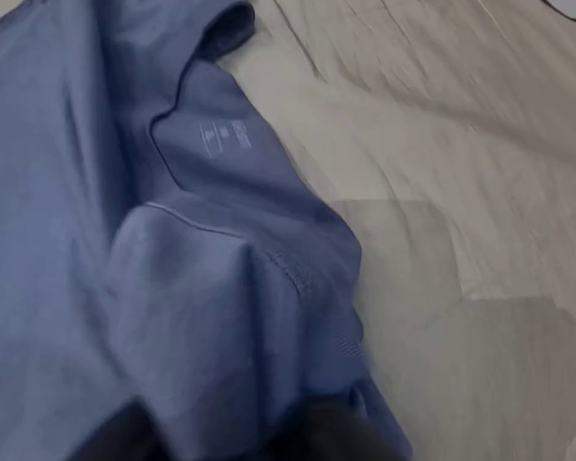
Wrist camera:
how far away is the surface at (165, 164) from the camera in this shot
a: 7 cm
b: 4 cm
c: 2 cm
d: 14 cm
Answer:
d
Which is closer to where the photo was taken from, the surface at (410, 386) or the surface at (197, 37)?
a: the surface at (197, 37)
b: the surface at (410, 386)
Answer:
b
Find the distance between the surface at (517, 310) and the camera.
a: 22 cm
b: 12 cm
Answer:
b
